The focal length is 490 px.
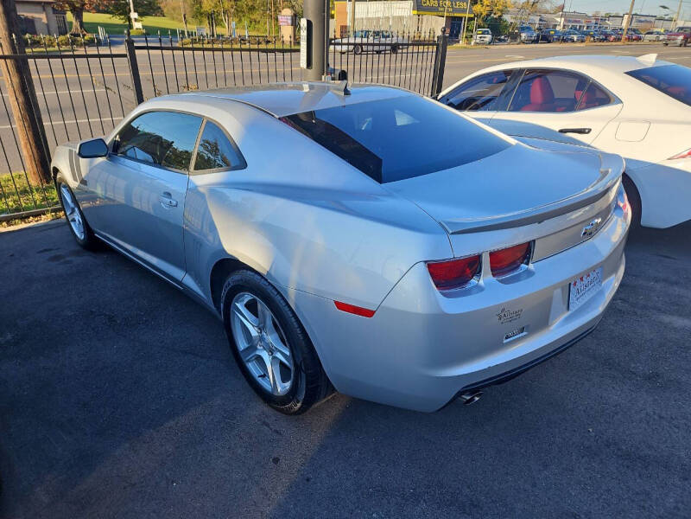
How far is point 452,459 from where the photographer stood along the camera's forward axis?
232 centimetres

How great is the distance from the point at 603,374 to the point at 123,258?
4004 mm

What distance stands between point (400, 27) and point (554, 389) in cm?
5183

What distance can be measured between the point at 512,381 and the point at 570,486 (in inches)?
28.6

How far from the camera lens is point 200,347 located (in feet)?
10.6

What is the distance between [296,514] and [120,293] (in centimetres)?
254

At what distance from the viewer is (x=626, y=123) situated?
14.3 ft

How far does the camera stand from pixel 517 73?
5.32 meters

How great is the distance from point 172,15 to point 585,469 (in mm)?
89769

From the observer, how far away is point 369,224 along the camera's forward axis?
6.46ft

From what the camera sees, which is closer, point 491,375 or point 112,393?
point 491,375

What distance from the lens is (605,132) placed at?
14.6ft

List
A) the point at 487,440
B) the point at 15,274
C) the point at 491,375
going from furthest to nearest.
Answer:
the point at 15,274
the point at 487,440
the point at 491,375

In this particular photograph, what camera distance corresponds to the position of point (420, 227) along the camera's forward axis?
6.11ft

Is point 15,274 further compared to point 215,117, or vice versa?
point 15,274

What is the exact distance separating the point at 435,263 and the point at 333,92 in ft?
5.55

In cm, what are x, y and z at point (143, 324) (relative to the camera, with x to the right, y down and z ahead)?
(-143, 46, 346)

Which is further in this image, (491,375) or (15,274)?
(15,274)

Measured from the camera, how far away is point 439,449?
2387 mm

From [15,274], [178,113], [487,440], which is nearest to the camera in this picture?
[487,440]

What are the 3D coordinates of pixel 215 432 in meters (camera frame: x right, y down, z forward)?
(-0.67, 0.89, 2.51)

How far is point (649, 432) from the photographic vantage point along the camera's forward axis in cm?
244

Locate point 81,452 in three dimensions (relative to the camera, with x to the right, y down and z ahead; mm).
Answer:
(-1293, 946, 2391)
